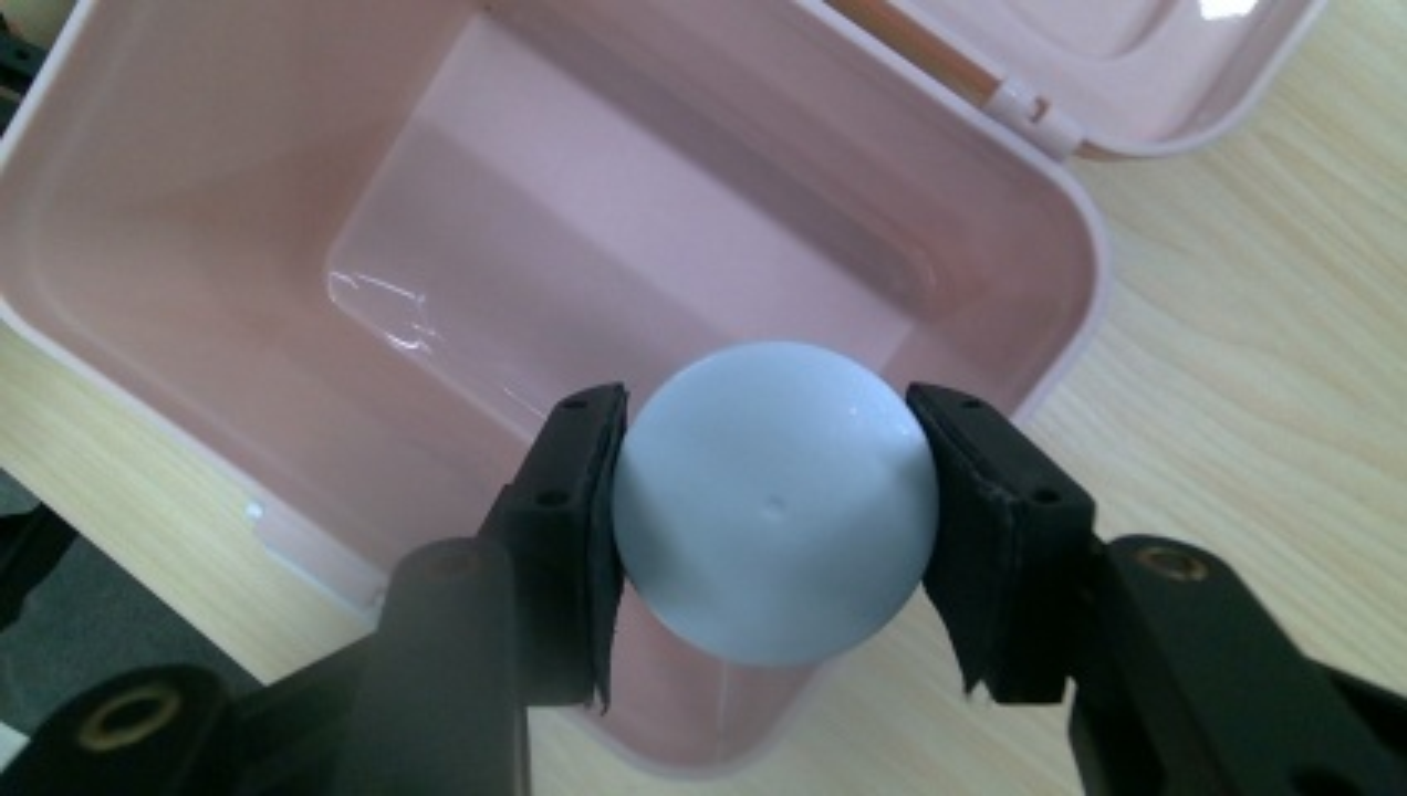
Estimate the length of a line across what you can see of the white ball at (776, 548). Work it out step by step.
Real span ≈ 3.9 cm
Opposite edges: (776, 343), (776, 664)
Span in pixels = 664 - 343 = 321 px
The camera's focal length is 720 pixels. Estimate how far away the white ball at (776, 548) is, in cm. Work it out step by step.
Distance = focal length · real span / span in pixels = 720 · 3.9 / 321 = 8.7 cm
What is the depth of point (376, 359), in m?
0.283
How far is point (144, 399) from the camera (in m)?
0.164
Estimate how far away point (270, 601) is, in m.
0.307
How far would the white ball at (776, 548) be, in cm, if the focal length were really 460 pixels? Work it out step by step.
Distance = focal length · real span / span in pixels = 460 · 3.9 / 321 = 5.6 cm
